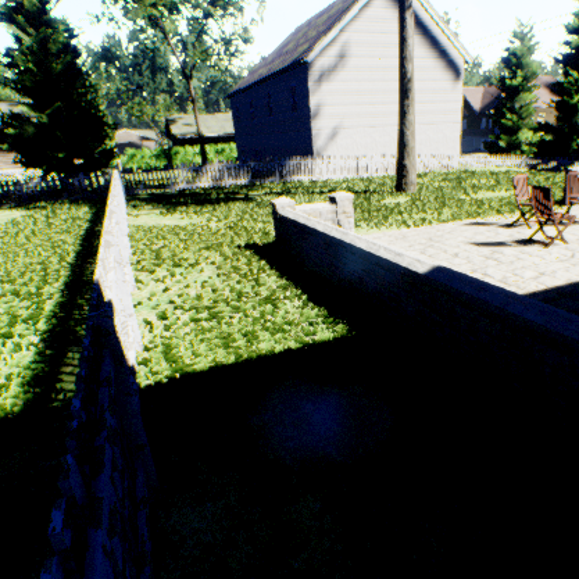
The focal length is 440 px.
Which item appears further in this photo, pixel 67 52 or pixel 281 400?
pixel 67 52

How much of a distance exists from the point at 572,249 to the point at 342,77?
2064cm

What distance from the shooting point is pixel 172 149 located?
46912 millimetres

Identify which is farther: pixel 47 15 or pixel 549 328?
pixel 47 15

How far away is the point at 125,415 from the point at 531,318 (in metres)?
3.01

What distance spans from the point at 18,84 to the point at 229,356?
23.8 m

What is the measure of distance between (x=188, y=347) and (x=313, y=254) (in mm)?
3326

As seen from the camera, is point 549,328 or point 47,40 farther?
point 47,40

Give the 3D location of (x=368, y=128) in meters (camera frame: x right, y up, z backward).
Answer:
(4.76, 9.36, -26.54)

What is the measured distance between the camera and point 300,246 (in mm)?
8576

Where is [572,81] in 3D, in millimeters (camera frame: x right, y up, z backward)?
(18983, 13882, -28897)

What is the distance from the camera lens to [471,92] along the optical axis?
78955mm

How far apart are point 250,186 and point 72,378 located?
1988cm

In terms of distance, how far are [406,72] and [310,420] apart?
15.9m

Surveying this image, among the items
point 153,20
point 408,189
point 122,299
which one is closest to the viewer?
point 122,299

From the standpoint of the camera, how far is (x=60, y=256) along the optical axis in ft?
35.8

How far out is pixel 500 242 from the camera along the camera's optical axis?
8.82 metres

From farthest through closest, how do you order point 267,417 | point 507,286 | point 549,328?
point 507,286 → point 267,417 → point 549,328

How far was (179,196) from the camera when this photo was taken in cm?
2147

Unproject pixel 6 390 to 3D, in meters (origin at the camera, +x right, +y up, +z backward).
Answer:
(-2.84, -1.05, -4.81)

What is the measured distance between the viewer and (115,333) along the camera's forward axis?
2.70 m

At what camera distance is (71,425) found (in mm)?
1614

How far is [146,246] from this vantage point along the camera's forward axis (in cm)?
1126
